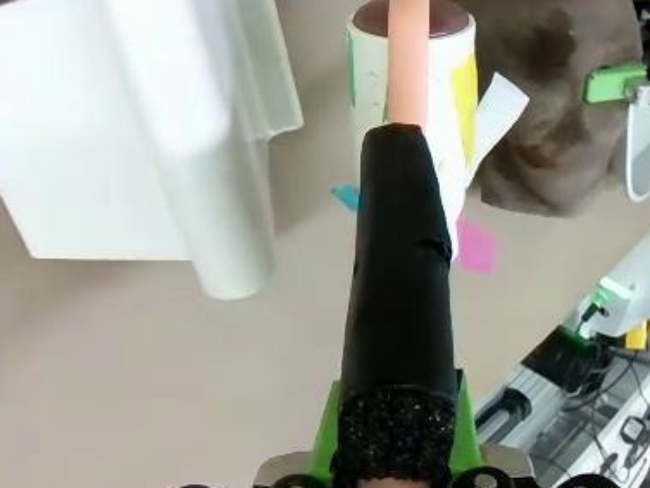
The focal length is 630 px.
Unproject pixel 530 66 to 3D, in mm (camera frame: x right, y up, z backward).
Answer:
(118, 102, -337)

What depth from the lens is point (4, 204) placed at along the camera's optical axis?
0.230 m

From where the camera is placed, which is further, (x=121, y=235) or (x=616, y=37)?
(x=616, y=37)

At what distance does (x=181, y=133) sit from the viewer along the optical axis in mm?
167

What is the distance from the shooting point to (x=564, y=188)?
383mm

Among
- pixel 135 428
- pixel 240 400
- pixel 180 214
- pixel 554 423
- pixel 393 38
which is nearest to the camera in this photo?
pixel 393 38

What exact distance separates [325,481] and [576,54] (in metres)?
0.302

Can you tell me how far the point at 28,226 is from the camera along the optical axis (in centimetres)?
23.2

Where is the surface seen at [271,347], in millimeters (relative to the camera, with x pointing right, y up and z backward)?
(-31, -59, -355)

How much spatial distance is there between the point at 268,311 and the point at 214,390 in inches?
2.15

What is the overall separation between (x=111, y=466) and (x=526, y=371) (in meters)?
0.756

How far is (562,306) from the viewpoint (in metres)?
0.580

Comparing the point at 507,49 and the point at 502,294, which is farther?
the point at 502,294

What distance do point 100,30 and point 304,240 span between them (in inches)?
7.48

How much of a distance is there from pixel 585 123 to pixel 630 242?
0.335 m

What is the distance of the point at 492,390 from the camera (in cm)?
55.3

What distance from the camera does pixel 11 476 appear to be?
0.910 feet

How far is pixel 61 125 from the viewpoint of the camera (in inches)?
7.60

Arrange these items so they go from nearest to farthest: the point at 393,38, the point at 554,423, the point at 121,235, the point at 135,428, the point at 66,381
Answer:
the point at 393,38 < the point at 121,235 < the point at 66,381 < the point at 135,428 < the point at 554,423

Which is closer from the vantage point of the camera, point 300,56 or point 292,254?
point 300,56

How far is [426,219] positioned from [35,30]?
0.135 metres

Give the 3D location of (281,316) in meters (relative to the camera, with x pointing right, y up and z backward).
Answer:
(-0.024, -0.041, -0.350)

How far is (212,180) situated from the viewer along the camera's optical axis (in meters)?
0.178
